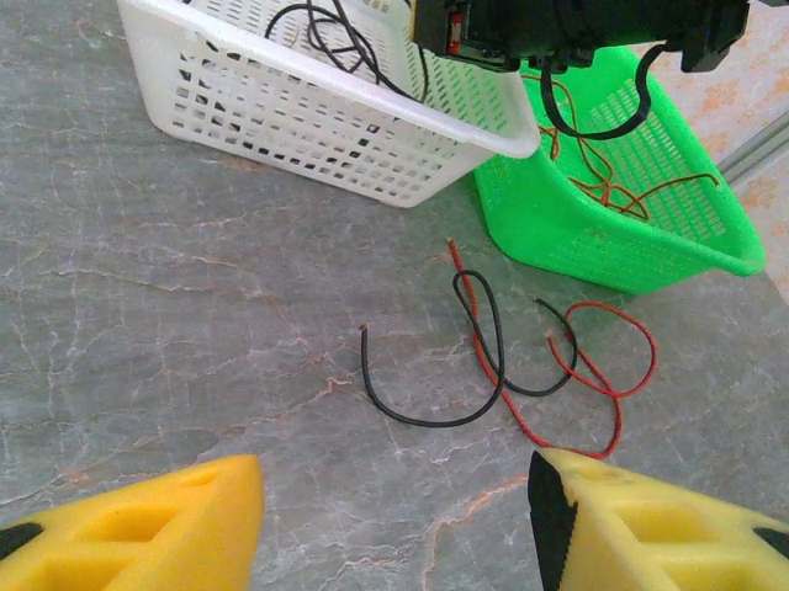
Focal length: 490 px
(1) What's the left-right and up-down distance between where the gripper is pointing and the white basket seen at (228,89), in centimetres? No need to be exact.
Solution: left by 9; up by 6
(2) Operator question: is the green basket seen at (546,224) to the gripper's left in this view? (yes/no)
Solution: No
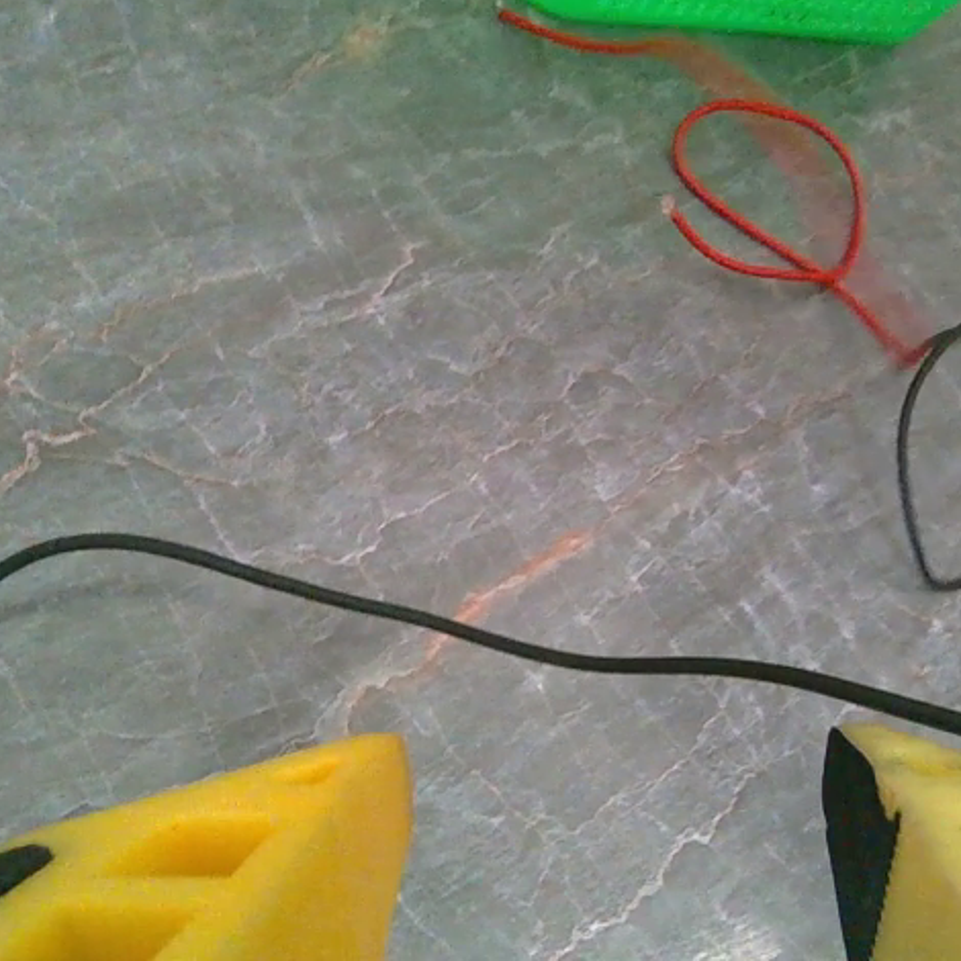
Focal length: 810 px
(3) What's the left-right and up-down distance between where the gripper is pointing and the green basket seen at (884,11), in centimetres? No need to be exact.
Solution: right by 10; up by 10
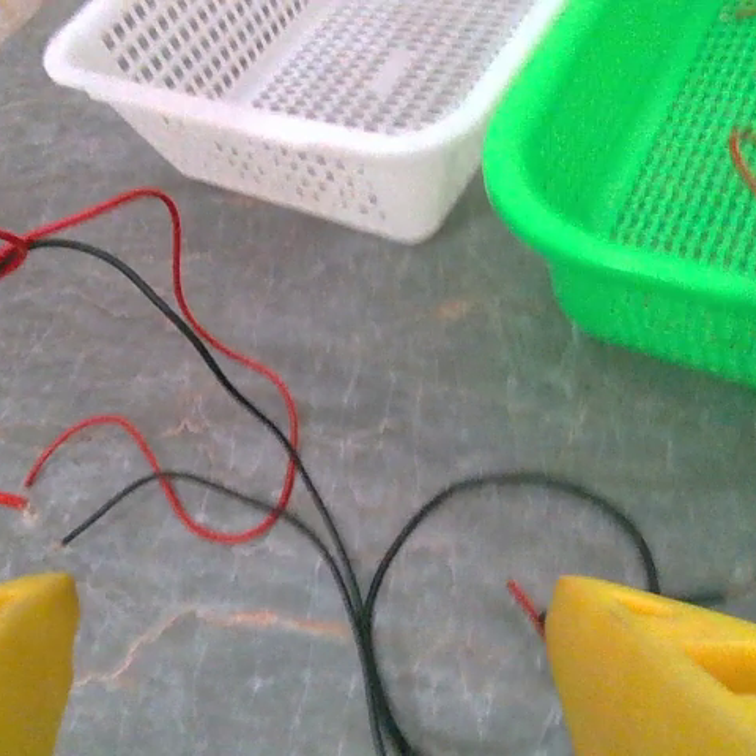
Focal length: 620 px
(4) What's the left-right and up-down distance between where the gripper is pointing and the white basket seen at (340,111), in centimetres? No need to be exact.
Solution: right by 2; up by 5
